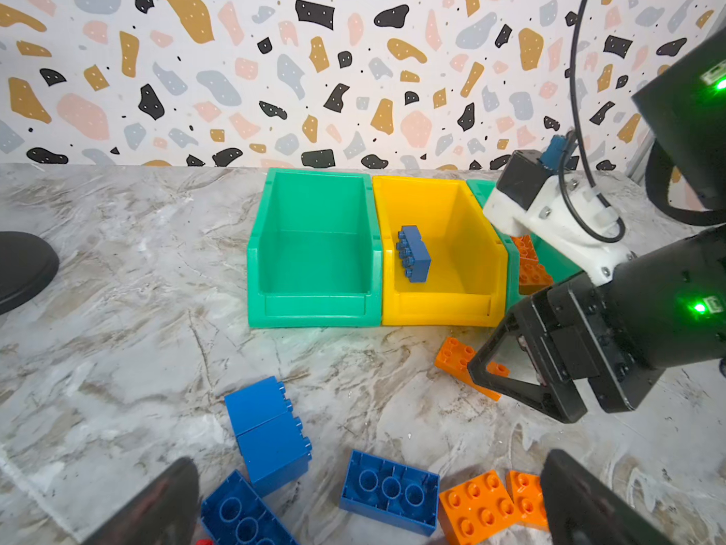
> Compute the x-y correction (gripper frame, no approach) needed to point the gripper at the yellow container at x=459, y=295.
Right: 0.087 m, then down: 0.079 m.
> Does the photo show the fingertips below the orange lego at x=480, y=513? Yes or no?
No.
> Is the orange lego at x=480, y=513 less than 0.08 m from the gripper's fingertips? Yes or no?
No.
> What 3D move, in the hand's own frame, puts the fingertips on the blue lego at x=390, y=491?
Right: 0.015 m, then down: 0.142 m, then forward: 0.086 m.
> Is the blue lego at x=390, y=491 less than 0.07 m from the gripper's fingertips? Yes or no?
No.
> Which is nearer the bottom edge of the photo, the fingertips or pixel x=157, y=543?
Pixel x=157, y=543.
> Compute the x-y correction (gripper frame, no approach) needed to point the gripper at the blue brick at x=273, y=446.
Left: 0.063 m, then down: 0.111 m.
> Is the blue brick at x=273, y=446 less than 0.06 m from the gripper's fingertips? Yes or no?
No.
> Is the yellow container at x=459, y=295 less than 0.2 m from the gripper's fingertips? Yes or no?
No.
